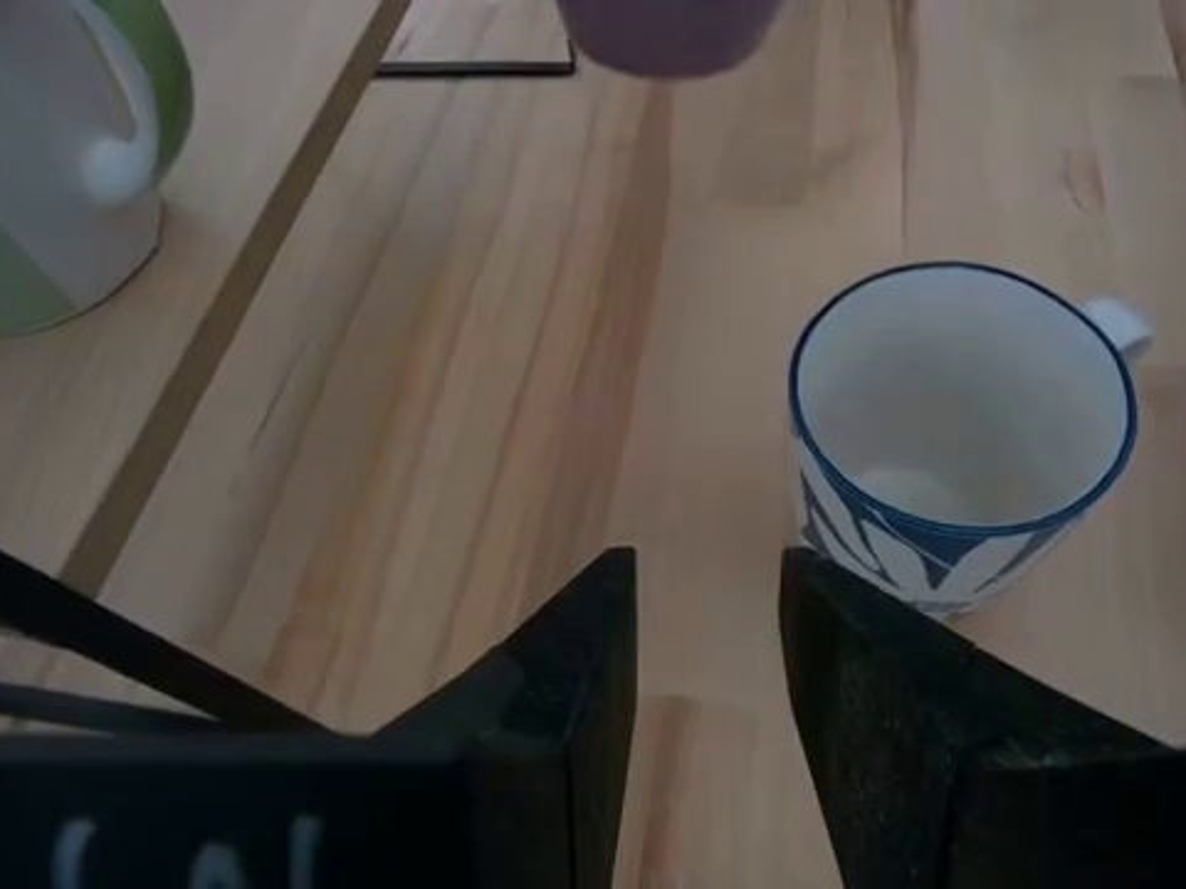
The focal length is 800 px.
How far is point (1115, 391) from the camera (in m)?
0.202
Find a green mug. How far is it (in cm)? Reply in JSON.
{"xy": [18, 95], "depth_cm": 15.4}
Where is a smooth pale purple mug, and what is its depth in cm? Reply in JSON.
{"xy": [656, 38], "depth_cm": 20.6}
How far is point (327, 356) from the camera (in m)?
0.370
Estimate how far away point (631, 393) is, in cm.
34.3
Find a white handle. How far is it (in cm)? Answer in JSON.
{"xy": [1118, 319], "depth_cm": 22.5}
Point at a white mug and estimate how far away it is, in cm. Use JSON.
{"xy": [964, 396], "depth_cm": 25.0}
